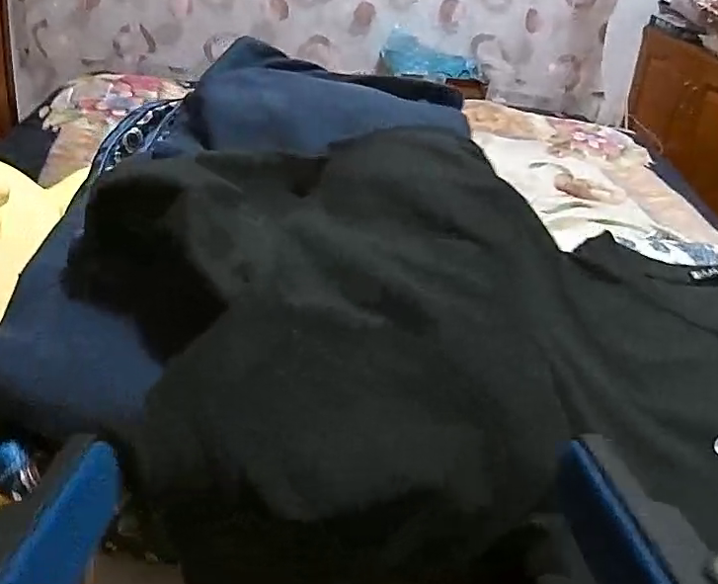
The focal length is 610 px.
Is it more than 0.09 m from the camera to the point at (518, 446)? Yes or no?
yes
